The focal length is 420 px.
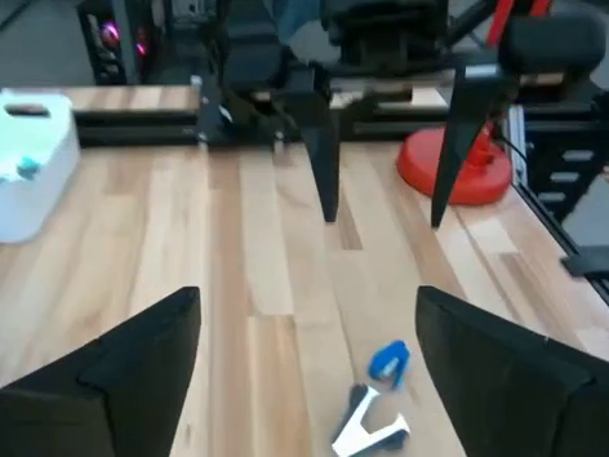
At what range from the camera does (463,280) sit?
0.450 meters

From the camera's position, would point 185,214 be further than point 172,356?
Yes

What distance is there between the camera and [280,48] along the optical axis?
0.234 m

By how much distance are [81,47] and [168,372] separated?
11.021 ft

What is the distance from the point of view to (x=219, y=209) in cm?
49.8

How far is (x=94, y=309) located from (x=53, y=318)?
0.121 feet

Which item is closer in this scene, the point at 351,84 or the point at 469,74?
the point at 469,74

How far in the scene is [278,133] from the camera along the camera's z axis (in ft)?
1.930

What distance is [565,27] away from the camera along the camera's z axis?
0.196 m

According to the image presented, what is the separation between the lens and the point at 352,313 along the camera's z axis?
0.407 m

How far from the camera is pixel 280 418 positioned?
0.327m

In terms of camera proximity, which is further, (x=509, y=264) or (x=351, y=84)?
(x=509, y=264)

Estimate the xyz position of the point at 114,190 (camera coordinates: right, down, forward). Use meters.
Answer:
(-0.239, -0.048, 0.507)

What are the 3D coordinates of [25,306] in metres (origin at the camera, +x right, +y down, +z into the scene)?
(-0.266, 0.074, 0.375)

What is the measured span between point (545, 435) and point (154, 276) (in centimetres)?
39.8

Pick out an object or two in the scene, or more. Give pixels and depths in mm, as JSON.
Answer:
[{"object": "remover", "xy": [351, 440], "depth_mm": 307}]

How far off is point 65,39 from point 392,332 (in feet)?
11.068

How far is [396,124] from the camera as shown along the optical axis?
2.122 feet
